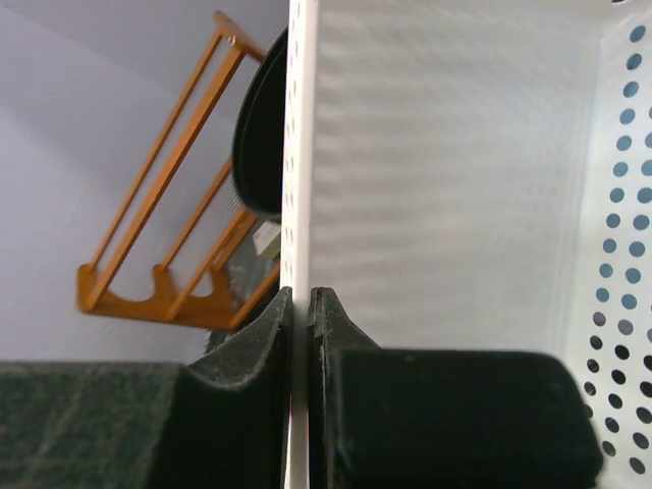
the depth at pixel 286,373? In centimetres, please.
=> 10
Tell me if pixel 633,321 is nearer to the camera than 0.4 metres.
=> Yes.
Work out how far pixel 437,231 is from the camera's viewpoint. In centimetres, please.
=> 23
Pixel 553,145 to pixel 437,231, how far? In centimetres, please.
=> 9
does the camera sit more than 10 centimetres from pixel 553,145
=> Yes.
